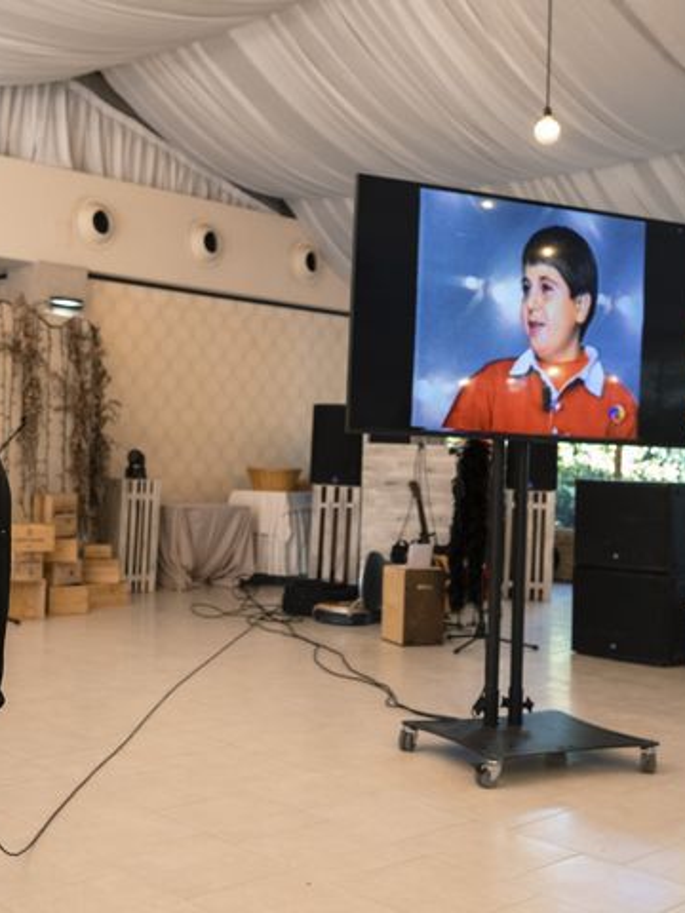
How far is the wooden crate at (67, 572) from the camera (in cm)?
836.7
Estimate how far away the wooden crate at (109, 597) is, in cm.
874.2
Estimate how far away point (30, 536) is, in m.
7.973
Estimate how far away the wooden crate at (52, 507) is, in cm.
847.7
